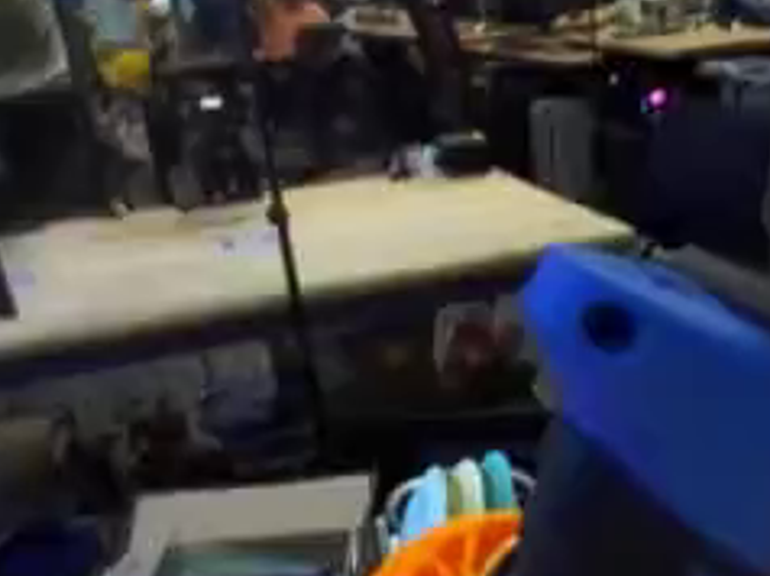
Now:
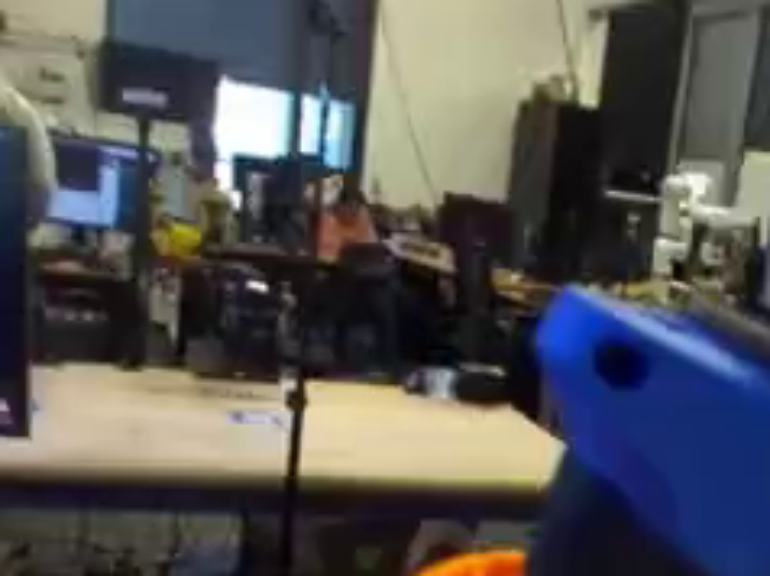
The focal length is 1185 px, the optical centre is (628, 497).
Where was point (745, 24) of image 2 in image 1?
out of view
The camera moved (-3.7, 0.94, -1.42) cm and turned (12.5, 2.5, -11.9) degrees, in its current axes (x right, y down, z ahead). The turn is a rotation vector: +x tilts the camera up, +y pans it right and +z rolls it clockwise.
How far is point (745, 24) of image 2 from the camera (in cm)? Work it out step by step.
In image 1: out of view, so can't triangulate
Depth by eye ≈ 626.8 cm
